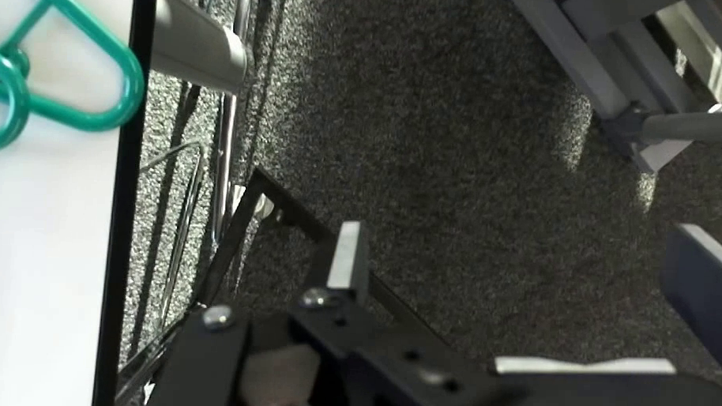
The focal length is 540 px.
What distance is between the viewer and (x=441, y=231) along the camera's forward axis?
41.14 inches

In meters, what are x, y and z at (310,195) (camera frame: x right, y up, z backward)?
(-0.095, 0.015, -1.042)

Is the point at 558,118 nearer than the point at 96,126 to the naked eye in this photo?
No

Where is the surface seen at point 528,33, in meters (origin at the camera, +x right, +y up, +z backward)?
(0.322, 0.325, -0.998)

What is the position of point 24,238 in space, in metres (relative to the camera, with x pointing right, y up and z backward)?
(-0.166, -0.017, -0.285)

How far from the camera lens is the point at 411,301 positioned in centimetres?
106.2

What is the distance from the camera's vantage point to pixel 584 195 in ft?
3.394

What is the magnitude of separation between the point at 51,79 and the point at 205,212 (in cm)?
78.0

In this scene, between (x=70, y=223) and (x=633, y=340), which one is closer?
(x=70, y=223)

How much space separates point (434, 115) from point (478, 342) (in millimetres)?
454

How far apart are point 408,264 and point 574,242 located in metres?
0.332

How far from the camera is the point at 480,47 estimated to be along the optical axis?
1004 millimetres

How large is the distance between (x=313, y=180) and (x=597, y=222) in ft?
1.847

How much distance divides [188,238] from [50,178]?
79.2cm

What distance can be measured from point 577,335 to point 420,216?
0.397 m

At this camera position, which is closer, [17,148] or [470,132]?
[17,148]

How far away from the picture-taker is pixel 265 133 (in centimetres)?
103.1

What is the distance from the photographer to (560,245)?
104.6 cm

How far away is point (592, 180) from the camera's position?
103.1 cm

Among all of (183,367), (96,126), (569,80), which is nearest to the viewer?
(183,367)

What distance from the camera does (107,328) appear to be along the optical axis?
0.294 m

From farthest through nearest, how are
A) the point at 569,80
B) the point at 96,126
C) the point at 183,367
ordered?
the point at 569,80, the point at 96,126, the point at 183,367

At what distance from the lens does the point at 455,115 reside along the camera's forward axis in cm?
101.9
